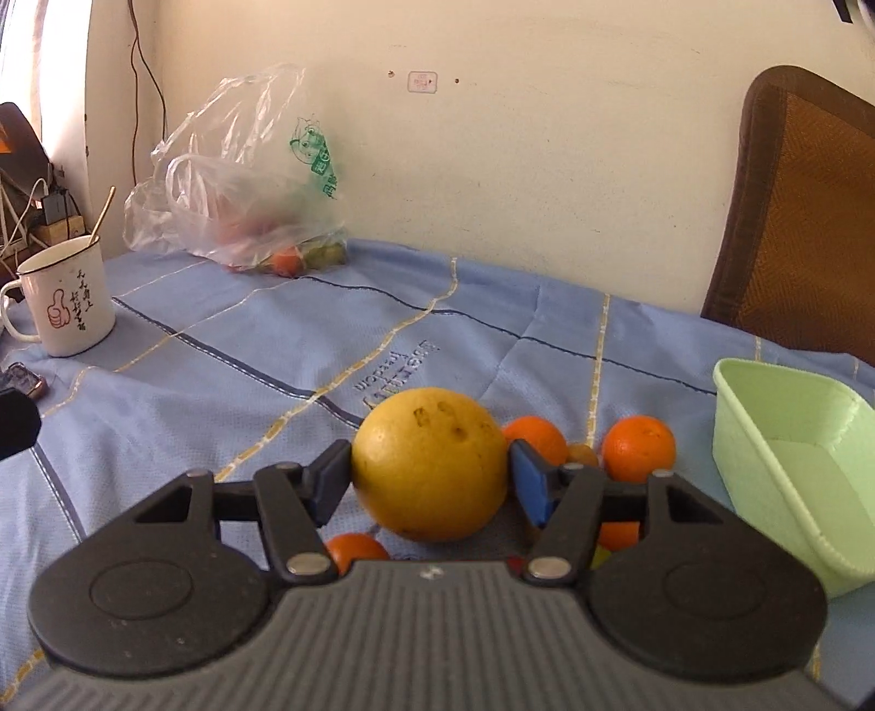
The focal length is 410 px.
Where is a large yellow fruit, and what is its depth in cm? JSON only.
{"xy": [430, 455], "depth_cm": 11.9}
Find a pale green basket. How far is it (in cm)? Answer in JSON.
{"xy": [770, 420], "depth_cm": 21.2}
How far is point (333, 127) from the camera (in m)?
0.427
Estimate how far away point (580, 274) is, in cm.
39.1
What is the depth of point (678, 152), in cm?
28.8
